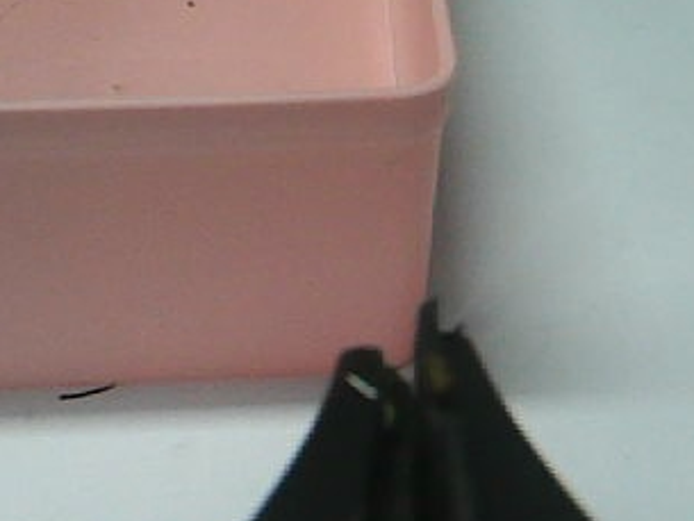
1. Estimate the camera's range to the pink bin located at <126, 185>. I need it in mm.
Approximately 270 millimetres
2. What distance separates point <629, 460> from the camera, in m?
Approximately 0.300 metres
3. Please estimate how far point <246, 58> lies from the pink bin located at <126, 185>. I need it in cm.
Approximately 19.9 centimetres
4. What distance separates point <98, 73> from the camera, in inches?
Approximately 17.8 inches
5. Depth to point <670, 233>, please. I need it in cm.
Approximately 36.8 centimetres
